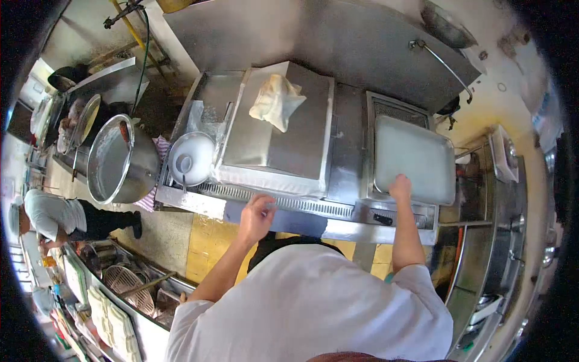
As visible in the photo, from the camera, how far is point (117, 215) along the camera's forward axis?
4.854 feet

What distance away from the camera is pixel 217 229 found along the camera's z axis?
145.4 cm

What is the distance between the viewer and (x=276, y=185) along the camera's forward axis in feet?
2.233

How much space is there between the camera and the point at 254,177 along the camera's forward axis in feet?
2.152

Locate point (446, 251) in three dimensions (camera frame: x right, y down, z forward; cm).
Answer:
(177.8, 78.5, 135.5)

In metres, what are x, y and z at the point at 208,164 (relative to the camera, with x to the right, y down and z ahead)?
(-0.328, -0.067, 0.737)

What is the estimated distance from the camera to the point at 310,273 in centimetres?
29.9

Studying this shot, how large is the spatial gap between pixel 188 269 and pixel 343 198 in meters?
1.503

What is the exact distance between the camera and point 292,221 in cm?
69.7

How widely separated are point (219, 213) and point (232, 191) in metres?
0.110

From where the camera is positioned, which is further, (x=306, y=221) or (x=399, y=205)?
(x=306, y=221)

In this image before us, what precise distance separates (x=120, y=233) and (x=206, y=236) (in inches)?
44.77

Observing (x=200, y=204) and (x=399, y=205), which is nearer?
(x=399, y=205)

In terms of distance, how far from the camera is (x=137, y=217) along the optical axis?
1536 mm

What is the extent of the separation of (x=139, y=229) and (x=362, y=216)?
207.3 centimetres

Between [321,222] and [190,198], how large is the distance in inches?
21.33

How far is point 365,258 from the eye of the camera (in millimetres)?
1292

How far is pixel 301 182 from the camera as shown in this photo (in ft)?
2.127

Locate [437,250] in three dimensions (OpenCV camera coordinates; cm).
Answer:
(169.2, 78.6, 143.4)

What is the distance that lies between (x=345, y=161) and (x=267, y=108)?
416 millimetres
